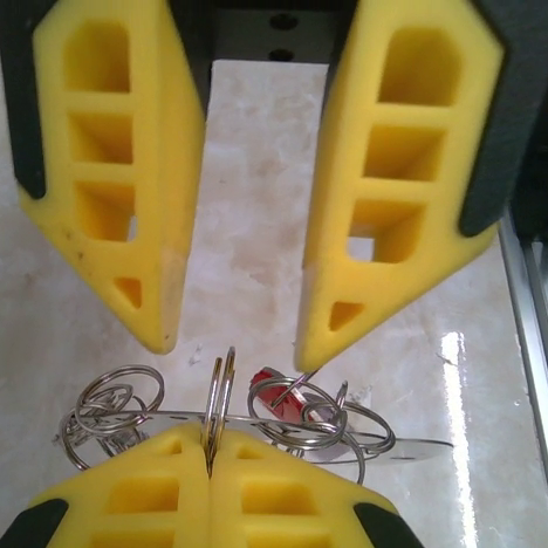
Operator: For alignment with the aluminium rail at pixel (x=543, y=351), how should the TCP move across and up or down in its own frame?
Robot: right 21.7 cm, down 9.8 cm
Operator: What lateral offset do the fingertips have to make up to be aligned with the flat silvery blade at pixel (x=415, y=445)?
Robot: right 12.6 cm
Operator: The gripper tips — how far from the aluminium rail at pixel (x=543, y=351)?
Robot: 29.9 cm
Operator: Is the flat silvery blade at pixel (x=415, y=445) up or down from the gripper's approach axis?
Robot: down
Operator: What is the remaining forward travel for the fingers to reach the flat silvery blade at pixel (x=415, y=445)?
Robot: 14.2 cm
